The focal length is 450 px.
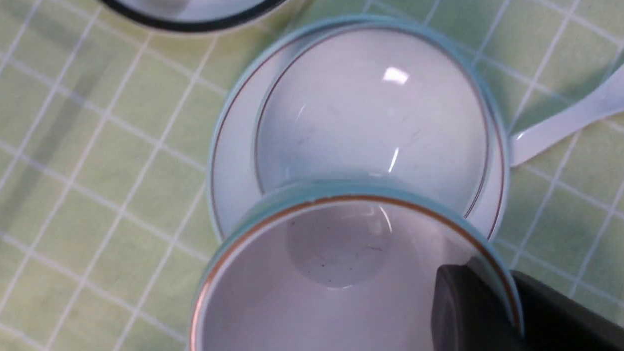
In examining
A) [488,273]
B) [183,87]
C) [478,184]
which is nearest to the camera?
[488,273]

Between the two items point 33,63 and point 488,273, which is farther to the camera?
point 33,63

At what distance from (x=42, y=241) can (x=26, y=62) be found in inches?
4.39

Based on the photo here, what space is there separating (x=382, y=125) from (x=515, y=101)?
3.23 inches

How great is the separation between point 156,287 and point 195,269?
1.01 inches

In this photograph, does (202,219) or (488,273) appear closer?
(488,273)

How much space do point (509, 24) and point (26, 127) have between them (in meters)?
0.30

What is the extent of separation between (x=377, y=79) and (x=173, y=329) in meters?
0.19

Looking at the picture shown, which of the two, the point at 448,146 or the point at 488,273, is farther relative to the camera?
the point at 448,146

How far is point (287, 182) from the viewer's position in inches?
10.55

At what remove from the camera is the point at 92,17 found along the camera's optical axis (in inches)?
11.18

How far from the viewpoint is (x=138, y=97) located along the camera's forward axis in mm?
281

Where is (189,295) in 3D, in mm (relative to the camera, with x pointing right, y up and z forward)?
(-74, -73, 274)

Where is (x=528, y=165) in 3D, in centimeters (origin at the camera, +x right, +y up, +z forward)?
(12.9, 0.6, 27.2)

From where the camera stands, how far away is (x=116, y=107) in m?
0.28

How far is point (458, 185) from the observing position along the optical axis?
26.4 centimetres

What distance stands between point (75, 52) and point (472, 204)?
0.26 meters

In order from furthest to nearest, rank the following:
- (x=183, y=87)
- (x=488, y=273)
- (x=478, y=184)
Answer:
(x=183, y=87), (x=478, y=184), (x=488, y=273)

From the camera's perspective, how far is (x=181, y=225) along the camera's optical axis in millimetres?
276

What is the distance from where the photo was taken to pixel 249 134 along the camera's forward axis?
0.868 ft

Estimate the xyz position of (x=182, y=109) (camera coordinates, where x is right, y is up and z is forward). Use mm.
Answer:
(-80, 40, 280)

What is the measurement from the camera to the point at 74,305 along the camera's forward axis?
0.902 ft

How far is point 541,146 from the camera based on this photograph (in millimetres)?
271
